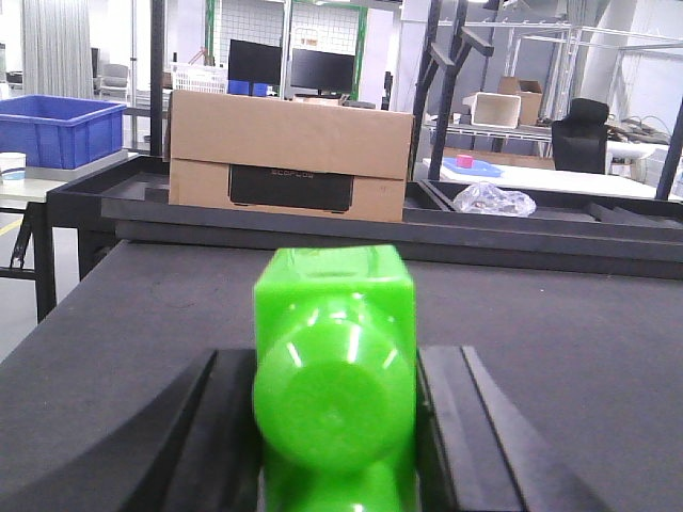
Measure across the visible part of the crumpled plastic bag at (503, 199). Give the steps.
Physical size ~ 24.9 cm
Opposite edges: (456, 196), (534, 202)
Apparent size = sqrt((534 - 456)**2 + (202 - 196)**2) = 78 px
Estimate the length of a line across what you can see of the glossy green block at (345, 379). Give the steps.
Physical size ~ 2.8 cm
Opposite edges: (253, 382), (417, 377)
Apparent size = sqrt((417 - 253)**2 + (382 - 377)**2) = 164 px
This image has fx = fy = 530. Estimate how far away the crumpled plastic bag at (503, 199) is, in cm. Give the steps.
Depth = focal length * physical size / apparent size = 530 * 24.9 / 78 = 169.2 cm
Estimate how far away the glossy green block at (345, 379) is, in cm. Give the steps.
Depth = focal length * physical size / apparent size = 530 * 2.8 / 164 = 9.0 cm
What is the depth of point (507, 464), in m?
0.076
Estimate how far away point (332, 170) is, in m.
1.004
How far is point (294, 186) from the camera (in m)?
1.008
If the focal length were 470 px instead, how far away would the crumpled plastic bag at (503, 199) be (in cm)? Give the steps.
Depth = focal length * physical size / apparent size = 470 * 24.9 / 78 = 150.0 cm
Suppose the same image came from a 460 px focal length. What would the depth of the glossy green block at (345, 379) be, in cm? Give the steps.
Depth = focal length * physical size / apparent size = 460 * 2.8 / 164 = 7.9 cm
